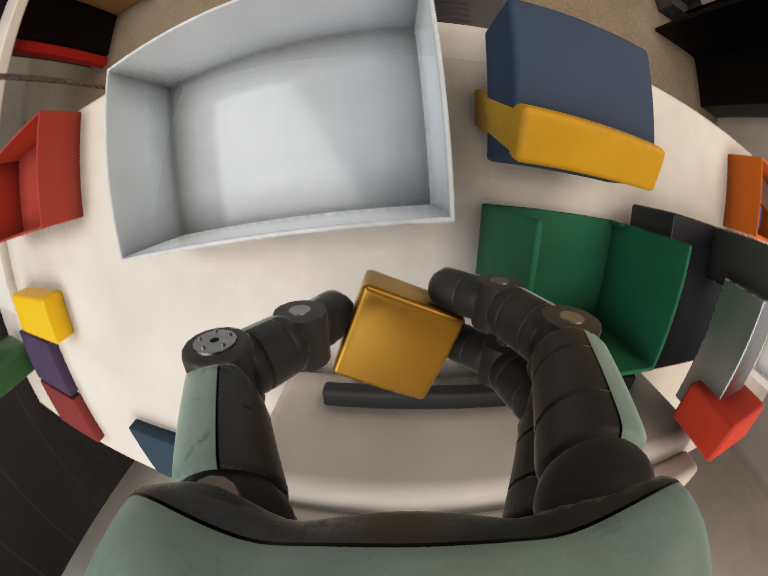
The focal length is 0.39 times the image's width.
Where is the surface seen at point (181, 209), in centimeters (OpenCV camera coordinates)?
(-24.4, -9.5, 29.2)

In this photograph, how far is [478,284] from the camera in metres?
0.123

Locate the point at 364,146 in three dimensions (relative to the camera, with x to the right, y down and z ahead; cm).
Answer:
(-1.9, -13.8, 26.8)

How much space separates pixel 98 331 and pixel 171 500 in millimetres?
618

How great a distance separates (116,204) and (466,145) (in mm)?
349

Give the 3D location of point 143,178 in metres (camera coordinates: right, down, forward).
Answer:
(-0.253, -0.115, 0.225)

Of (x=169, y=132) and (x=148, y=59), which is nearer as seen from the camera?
(x=148, y=59)

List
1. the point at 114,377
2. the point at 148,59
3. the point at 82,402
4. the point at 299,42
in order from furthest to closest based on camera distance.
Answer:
the point at 82,402, the point at 114,377, the point at 299,42, the point at 148,59

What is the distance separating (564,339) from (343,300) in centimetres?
10.0

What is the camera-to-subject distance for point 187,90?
0.241m

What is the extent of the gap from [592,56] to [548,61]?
0.045 metres

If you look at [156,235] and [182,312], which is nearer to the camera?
[156,235]

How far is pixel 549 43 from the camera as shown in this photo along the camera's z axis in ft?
0.447

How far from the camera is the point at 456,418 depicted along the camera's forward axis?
0.279 meters

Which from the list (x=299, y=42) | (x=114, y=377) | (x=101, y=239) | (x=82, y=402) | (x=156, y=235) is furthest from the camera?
(x=82, y=402)

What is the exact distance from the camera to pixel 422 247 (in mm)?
305

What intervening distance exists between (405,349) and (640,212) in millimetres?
304

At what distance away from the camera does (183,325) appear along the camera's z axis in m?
0.353

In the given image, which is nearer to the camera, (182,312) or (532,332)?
(532,332)

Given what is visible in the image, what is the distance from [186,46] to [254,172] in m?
0.158

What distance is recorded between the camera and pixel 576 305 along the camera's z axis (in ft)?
1.037

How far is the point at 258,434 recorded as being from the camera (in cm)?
6.2

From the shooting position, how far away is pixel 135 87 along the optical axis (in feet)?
0.597
